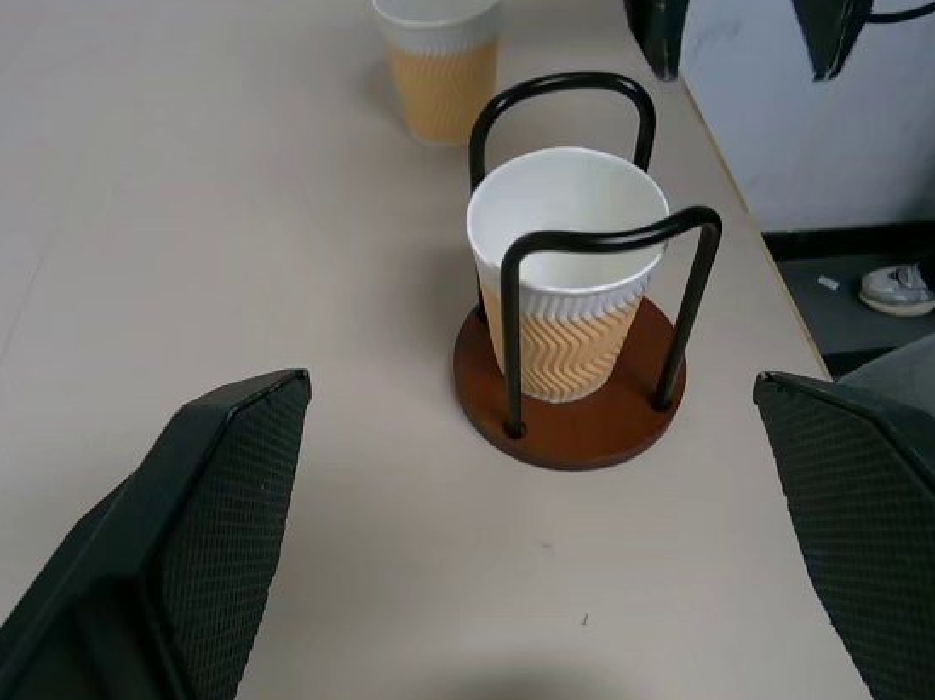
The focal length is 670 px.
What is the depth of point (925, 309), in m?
1.053
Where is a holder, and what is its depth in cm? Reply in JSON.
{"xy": [598, 431], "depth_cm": 28.0}
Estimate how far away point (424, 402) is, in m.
0.303
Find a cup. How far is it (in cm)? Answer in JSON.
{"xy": [457, 62], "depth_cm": 36.7}
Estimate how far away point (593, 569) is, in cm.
25.5
